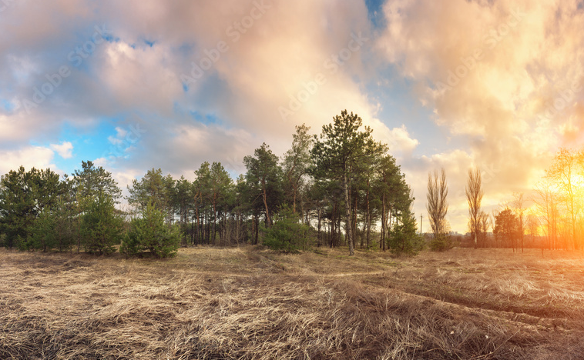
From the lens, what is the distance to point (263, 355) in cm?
348

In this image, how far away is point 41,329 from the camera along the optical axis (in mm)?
3850

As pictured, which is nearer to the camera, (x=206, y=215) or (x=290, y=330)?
(x=290, y=330)

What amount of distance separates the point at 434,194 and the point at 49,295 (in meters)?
44.2

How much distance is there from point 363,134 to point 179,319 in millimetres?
22076

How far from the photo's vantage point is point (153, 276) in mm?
9342

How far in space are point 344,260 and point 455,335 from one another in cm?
1485

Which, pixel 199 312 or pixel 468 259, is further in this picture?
pixel 468 259

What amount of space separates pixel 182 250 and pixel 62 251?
413 inches

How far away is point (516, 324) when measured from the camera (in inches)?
229

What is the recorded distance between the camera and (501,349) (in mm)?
4413

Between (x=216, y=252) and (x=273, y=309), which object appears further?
(x=216, y=252)

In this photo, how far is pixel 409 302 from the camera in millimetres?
6514

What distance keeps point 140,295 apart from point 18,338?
2.38m

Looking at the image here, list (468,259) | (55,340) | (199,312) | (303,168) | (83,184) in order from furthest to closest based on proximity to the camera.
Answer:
(83,184) > (303,168) > (468,259) > (199,312) > (55,340)

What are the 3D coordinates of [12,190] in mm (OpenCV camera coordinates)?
(-32513, 1282, 28731)

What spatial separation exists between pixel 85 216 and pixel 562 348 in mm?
25369

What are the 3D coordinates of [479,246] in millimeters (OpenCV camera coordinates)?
(28121, 10247, 44063)

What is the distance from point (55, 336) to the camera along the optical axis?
3627mm

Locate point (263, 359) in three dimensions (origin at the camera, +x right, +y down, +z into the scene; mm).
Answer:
(-384, 2247, 3360)

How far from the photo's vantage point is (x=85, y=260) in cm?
1717

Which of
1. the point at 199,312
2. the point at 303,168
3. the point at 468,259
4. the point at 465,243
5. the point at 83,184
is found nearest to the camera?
the point at 199,312

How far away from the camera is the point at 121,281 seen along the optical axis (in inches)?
305
